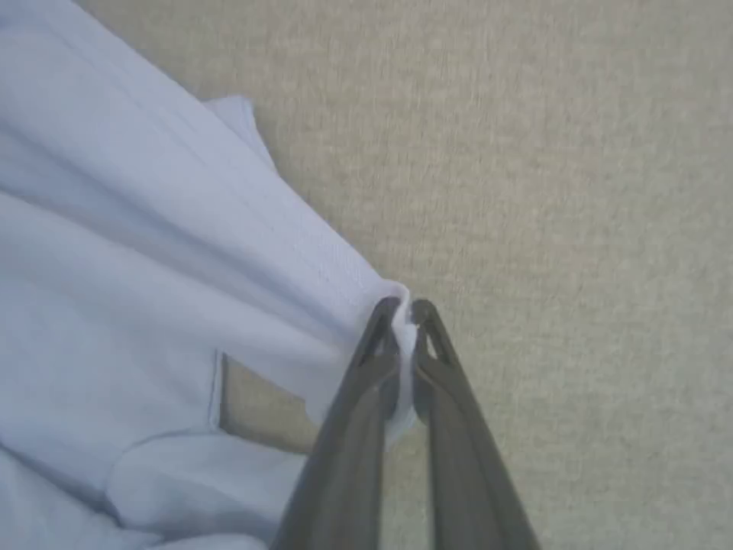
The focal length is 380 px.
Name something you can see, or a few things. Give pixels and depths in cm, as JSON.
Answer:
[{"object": "garment", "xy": [94, 252], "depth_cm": 13.8}]

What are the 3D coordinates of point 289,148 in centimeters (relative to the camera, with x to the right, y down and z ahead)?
(-3.0, -5.0, 15.1)

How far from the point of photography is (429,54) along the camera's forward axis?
0.151m

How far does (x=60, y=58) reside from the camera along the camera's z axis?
0.478 feet

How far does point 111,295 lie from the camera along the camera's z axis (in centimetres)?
14.1

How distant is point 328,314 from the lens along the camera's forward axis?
12.7 centimetres

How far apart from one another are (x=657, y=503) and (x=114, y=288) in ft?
0.725

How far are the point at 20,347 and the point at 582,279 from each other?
0.725 feet

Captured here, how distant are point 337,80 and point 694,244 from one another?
0.516 ft

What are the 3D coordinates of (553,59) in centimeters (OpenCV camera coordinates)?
(7.7, -8.8, 14.7)

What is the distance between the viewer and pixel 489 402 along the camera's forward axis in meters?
0.142

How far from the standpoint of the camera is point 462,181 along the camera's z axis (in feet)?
0.476

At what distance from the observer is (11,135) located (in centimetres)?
14.7

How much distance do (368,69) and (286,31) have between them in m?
0.039

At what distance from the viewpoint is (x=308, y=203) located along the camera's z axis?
0.489 feet
